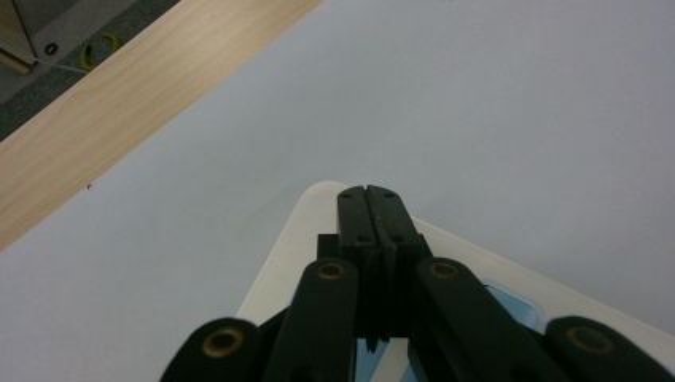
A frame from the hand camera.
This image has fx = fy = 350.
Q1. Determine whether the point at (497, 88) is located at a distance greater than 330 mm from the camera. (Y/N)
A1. N

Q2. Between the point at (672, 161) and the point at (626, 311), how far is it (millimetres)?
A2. 60

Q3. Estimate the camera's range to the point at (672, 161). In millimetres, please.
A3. 130

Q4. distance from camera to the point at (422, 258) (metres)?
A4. 0.080

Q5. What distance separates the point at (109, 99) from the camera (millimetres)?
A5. 235

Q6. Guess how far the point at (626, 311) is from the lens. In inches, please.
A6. 4.7

